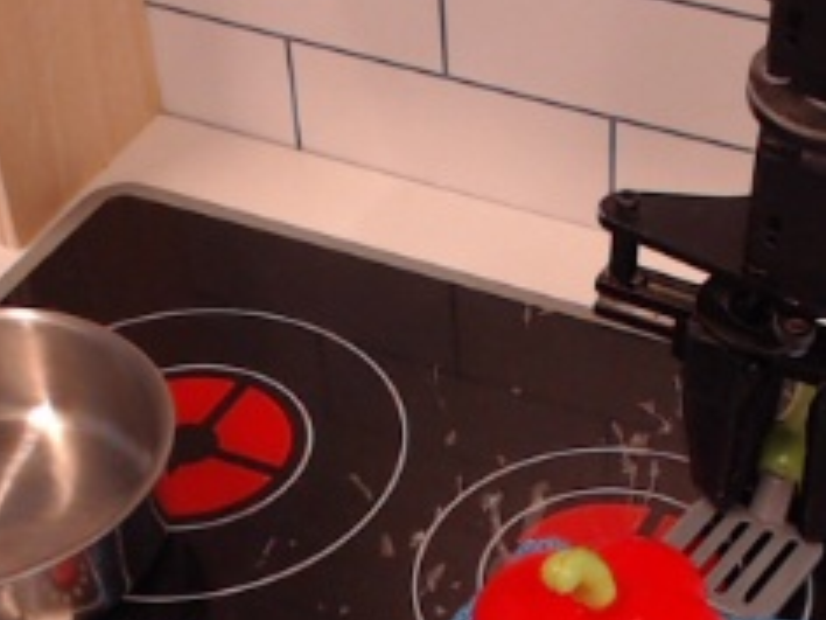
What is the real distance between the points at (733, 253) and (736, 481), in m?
0.061
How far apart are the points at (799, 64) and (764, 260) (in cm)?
4.6
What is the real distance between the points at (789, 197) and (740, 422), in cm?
6.3
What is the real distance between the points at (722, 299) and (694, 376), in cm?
1.8
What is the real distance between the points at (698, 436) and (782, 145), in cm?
7.9
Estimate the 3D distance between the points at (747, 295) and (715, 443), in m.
0.036
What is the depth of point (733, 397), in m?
0.470
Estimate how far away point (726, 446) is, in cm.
48.1
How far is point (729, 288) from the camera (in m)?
0.466
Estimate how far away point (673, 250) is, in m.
0.459
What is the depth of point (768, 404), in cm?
49.7
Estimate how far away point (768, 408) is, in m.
0.498
